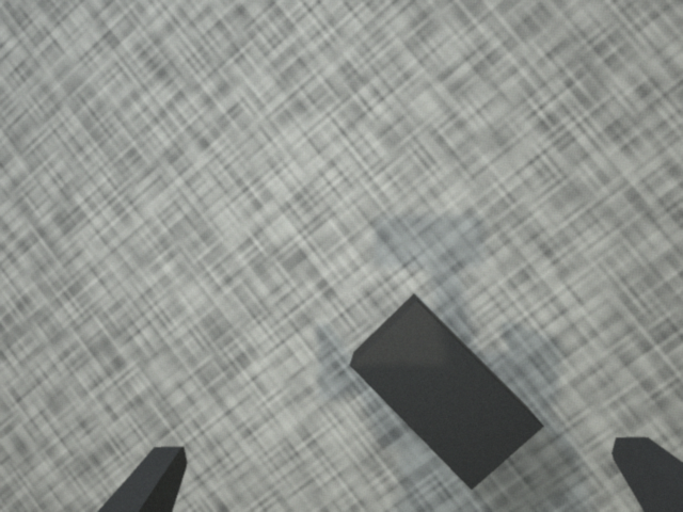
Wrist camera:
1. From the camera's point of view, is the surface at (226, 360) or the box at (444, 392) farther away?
the surface at (226, 360)
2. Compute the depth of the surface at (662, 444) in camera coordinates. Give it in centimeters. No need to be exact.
22 centimeters
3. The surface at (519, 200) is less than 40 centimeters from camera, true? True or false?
true
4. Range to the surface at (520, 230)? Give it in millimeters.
225 millimeters
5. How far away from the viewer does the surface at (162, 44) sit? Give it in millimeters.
245 millimeters
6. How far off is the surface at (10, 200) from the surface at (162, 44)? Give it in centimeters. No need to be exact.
14 centimeters
